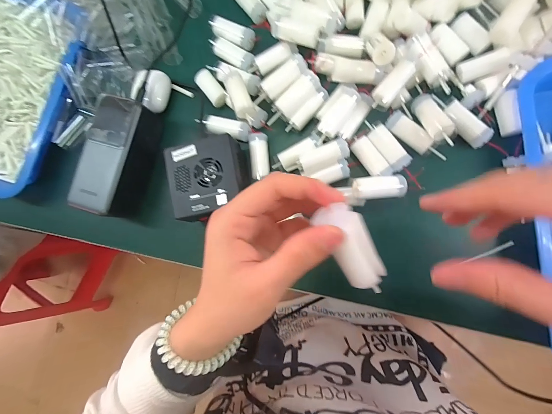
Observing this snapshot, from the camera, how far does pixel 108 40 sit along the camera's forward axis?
1.067ft

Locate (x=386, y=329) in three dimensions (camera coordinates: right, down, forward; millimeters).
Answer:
(174, 194, 425)

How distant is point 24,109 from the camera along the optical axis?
1.174 ft

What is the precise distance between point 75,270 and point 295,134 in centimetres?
135.1

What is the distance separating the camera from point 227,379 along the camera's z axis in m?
0.365

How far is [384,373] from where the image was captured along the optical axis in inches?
12.31

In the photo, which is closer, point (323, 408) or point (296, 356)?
point (323, 408)

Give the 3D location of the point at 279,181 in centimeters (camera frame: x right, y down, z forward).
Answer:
(0.2, -1.5, 15.3)

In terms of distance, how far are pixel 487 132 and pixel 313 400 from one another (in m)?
0.314

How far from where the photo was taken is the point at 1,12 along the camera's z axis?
0.358 metres

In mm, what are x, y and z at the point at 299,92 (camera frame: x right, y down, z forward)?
(25, -120, 281)

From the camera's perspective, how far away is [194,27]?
34.0 centimetres

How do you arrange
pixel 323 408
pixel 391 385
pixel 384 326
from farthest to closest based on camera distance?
pixel 384 326, pixel 391 385, pixel 323 408

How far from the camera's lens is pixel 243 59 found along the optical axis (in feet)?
1.003

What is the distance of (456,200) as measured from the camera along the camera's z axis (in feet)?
0.465

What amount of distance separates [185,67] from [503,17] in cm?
34.3

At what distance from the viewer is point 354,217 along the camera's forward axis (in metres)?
0.147

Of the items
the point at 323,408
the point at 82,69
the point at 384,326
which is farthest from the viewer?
the point at 384,326

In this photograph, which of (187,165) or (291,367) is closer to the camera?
(187,165)

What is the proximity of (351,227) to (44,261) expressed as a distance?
143.3 centimetres

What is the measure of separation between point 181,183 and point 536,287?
0.875 feet

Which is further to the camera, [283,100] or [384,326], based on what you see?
[384,326]

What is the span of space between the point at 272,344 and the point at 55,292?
1.391m
